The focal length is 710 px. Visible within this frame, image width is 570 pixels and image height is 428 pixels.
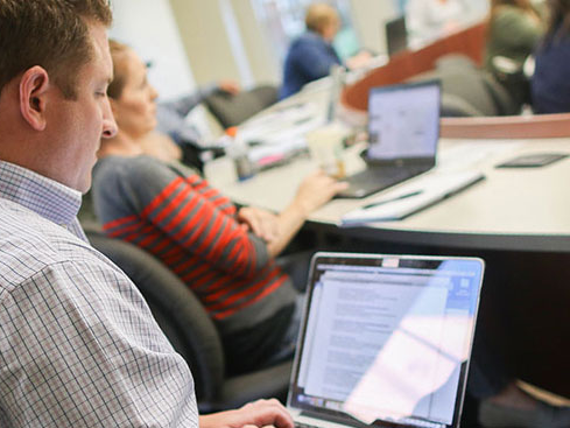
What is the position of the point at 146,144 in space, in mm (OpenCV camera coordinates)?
(-429, -216, 2187)

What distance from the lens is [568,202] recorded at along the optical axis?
4.70 ft

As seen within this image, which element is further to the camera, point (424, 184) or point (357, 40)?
point (357, 40)

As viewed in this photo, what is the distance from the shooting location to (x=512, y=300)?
2.06m

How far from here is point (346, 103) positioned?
3.72 m

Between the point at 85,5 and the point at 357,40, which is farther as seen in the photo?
the point at 357,40

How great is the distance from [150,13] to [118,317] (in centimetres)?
666

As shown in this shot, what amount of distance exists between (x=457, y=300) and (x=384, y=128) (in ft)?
3.88

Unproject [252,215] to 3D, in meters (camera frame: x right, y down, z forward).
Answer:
(-0.09, 0.00, 2.05)

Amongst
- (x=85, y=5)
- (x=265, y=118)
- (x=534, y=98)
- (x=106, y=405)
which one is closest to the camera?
(x=106, y=405)

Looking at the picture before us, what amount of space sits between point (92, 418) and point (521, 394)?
4.93 ft

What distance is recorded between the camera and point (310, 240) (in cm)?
299

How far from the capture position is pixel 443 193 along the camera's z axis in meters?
1.71

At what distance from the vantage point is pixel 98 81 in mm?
1037

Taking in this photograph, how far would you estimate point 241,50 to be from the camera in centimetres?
832

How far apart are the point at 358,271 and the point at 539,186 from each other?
1.97 feet

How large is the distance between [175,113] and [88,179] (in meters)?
3.15

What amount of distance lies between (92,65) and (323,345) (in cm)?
60

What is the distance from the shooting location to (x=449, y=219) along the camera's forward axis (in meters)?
1.56

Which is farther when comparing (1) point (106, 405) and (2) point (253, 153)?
(2) point (253, 153)

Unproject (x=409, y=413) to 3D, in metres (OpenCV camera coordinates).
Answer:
(0.20, 0.31, 1.11)

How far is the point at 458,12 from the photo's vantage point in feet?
21.9

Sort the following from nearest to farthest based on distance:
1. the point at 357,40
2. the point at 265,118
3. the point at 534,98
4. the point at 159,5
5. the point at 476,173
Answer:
the point at 476,173 < the point at 534,98 < the point at 265,118 < the point at 159,5 < the point at 357,40
